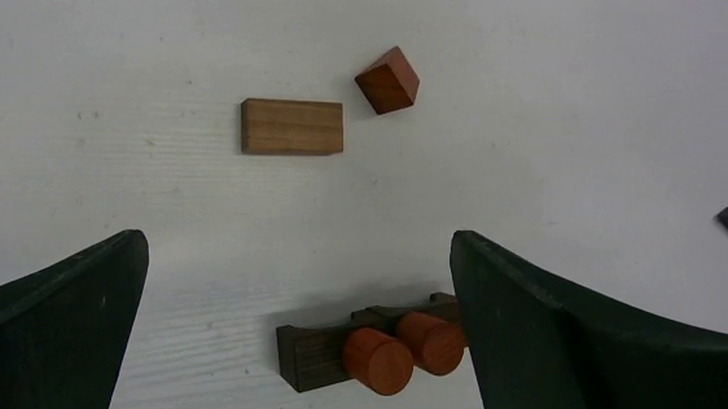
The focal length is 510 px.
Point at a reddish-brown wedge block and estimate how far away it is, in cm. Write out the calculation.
Pixel: (389, 83)
Opposite edges: (368, 99), (413, 69)
Span in the image = sqrt((413 - 368)**2 + (99 - 69)**2) = 54 px
Physical span ~ 3.4 cm
Depth = focal length * physical span / span in the image = 510 * 3.4 / 54 = 32.1 cm
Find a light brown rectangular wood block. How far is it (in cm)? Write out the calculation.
Pixel: (277, 126)
Opposite edges: (241, 126), (342, 126)
Span in the image = 342 - 241 = 101 px
Physical span ~ 6.2 cm
Depth = focal length * physical span / span in the image = 510 * 6.2 / 101 = 31.3 cm
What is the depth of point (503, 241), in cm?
38.5
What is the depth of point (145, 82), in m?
0.278
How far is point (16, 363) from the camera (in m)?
0.087
